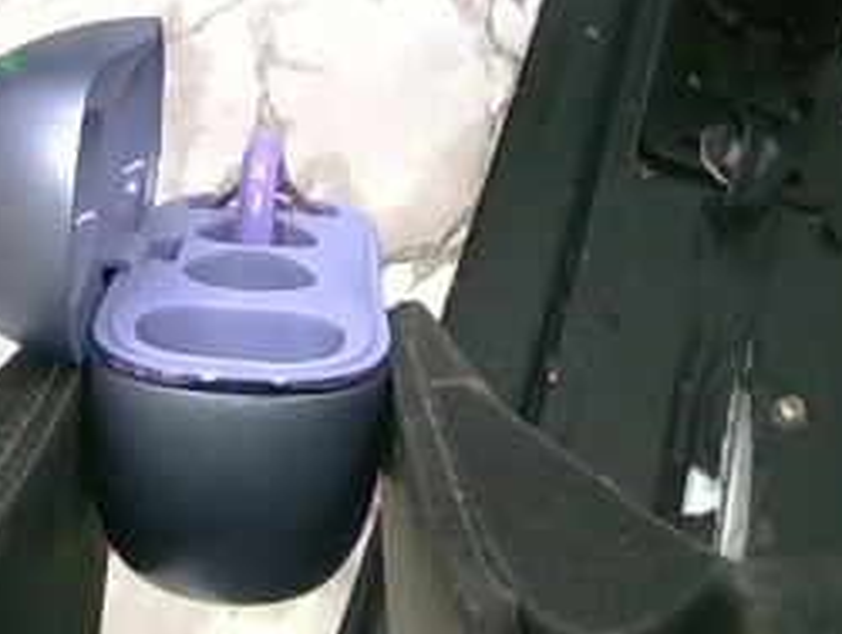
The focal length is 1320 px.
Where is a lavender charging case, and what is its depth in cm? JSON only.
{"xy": [234, 355], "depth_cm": 11.7}
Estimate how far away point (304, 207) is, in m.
0.152
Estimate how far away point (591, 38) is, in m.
0.501
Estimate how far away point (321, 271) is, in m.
0.132
